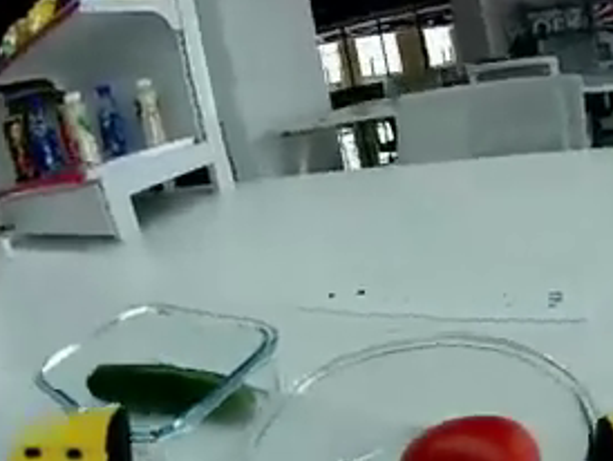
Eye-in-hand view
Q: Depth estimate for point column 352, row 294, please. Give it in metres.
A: 0.50
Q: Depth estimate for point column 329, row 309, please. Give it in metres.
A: 0.47
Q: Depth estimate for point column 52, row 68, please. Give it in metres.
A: 1.28
